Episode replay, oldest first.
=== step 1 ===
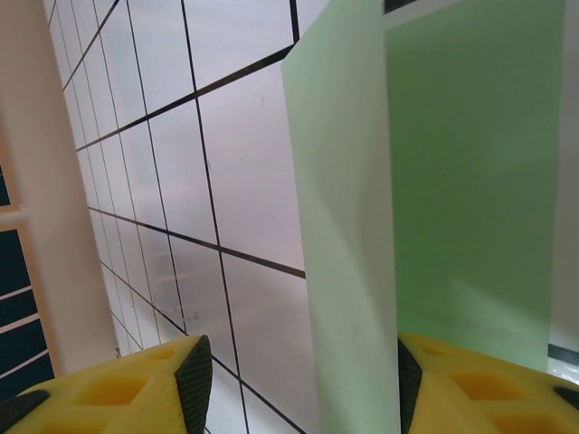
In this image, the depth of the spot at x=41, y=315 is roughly 649 mm.
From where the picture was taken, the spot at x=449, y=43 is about 98 mm away.
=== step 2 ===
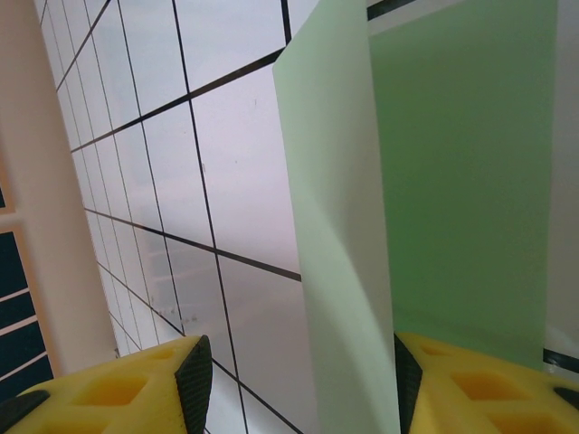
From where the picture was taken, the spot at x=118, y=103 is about 340 mm away.
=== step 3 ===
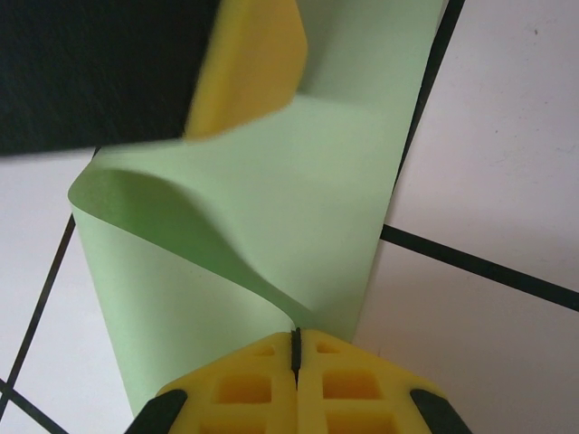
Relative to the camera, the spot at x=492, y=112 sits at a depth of 88 mm.
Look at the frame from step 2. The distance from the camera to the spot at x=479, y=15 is 88 mm.
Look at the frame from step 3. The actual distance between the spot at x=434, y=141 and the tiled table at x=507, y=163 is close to 18 mm.
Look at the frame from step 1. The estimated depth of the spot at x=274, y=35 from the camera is 154 mm.
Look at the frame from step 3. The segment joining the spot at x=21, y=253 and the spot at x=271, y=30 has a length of 131 mm.
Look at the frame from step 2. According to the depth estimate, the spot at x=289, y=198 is 164 mm from the camera.
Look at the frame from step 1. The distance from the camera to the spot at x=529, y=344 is 98 mm.
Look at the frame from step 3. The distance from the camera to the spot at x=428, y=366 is 86 mm.
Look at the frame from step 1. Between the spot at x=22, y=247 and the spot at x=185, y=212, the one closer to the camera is the spot at x=185, y=212.
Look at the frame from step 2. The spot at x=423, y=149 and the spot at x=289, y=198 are 71 mm apart.
